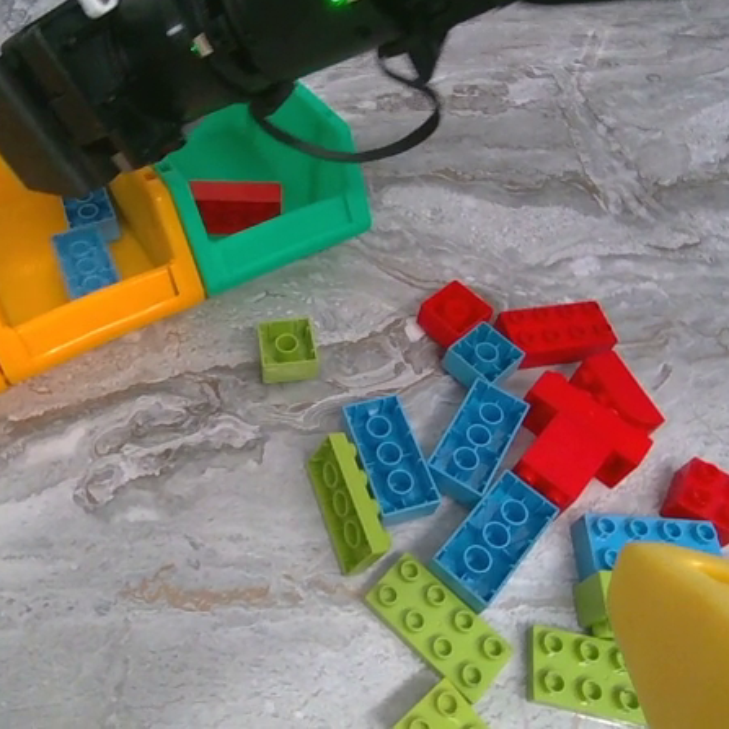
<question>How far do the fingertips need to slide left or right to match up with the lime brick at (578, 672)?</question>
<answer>13.0 cm right.</answer>
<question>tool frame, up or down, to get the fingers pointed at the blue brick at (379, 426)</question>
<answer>Down.</answer>
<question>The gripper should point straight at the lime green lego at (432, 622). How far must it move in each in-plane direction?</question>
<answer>6.8 cm right and 17.4 cm down.</answer>
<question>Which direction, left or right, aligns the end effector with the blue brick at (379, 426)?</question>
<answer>Right.</answer>
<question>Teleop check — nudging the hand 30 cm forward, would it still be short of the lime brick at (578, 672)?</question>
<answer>No.</answer>
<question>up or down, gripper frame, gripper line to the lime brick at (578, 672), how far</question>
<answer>18.5 cm down.</answer>
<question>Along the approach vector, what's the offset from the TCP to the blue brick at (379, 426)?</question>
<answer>22.4 cm.</answer>
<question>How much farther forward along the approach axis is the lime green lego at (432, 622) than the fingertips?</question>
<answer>14.2 cm.</answer>
